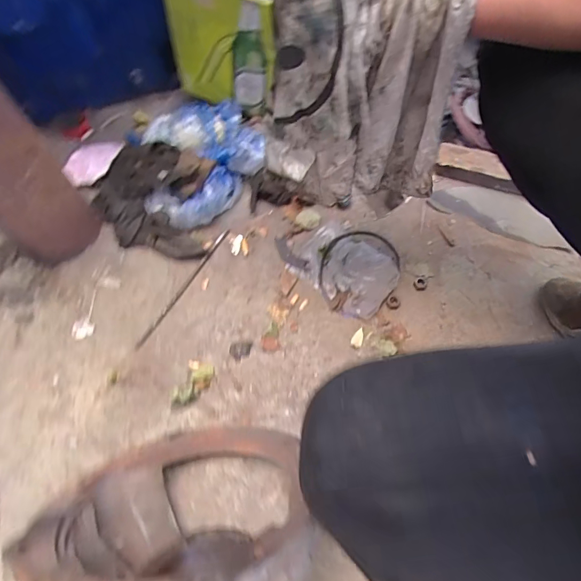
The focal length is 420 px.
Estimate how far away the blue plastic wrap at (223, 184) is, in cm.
92.9
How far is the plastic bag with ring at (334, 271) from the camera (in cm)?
85.2
